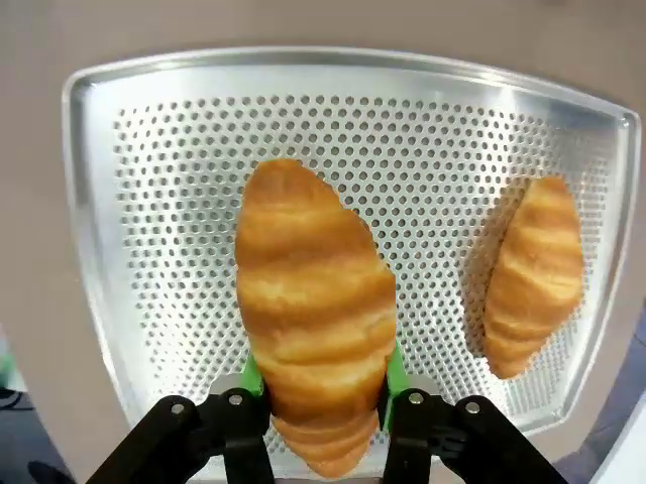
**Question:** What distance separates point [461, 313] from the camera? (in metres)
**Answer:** The camera is 0.240 m from point [461, 313].

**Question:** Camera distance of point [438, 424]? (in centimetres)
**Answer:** Maybe 9.1 cm.

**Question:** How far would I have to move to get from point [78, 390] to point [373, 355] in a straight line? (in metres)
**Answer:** roughly 0.255 m

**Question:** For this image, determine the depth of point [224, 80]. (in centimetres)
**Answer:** Estimated at 17.7 cm.

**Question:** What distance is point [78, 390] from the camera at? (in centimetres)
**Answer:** It's roughly 22.9 cm from the lens.

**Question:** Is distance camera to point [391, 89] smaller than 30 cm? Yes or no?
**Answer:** yes

